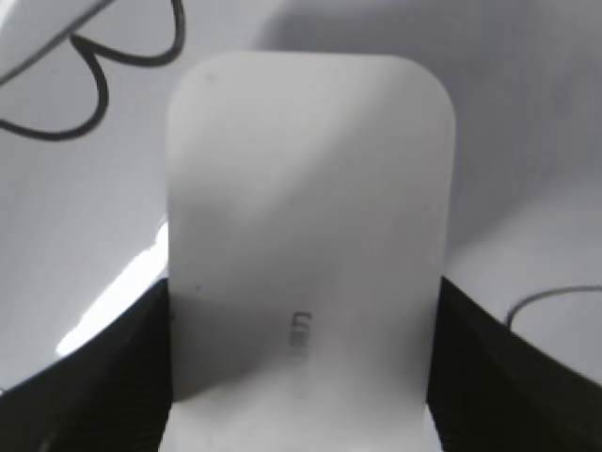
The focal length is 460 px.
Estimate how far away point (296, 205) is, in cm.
10.0
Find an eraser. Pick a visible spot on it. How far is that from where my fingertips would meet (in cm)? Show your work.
Where the fingertips would meet: at (298, 305), depth ~ 12.1 cm
Eraser: at (310, 188), depth ~ 9.9 cm
Forward = object depth - fingertip depth = 9.9 - 12.1 = -2.2 cm
Right of the fingertips ~ 0.3 cm
Down from the fingertips ~ -3.0 cm
Distance = sqrt(forward**2 + right**2 + down**2) = sqrt((-2.2)**2 + 0.3**2 + (-3.0)**2) = 3.7 cm
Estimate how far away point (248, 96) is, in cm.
9.8
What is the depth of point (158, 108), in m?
0.145
